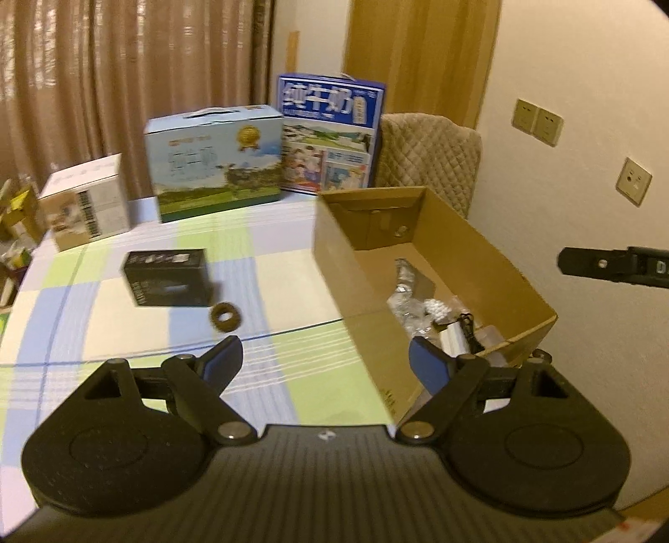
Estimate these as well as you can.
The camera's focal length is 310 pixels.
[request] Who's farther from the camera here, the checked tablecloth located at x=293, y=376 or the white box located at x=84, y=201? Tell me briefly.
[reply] Probably the white box.
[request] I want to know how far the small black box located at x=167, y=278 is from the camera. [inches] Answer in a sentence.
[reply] The camera is 16 inches from the small black box located at x=167, y=278.
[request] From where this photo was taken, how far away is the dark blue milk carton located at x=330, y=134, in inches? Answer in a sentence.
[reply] It's about 25 inches away.
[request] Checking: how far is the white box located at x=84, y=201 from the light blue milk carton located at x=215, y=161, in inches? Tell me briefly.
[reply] About 11 inches apart.
